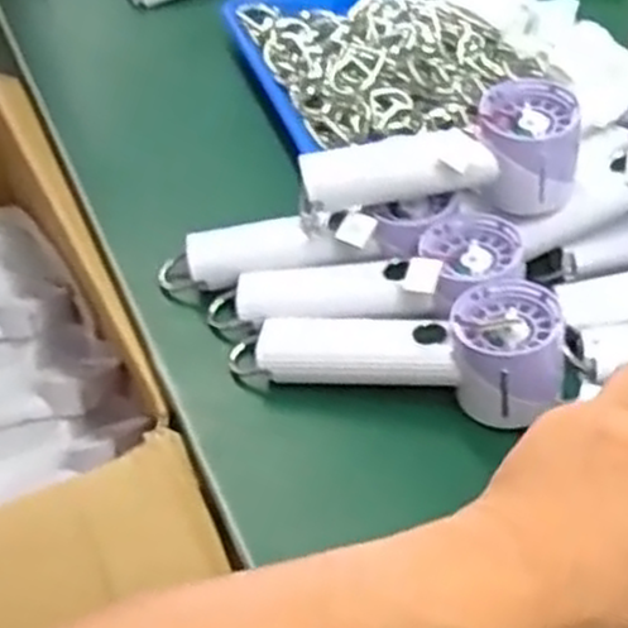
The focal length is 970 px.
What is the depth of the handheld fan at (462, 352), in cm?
56.3
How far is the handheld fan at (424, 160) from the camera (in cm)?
61.4
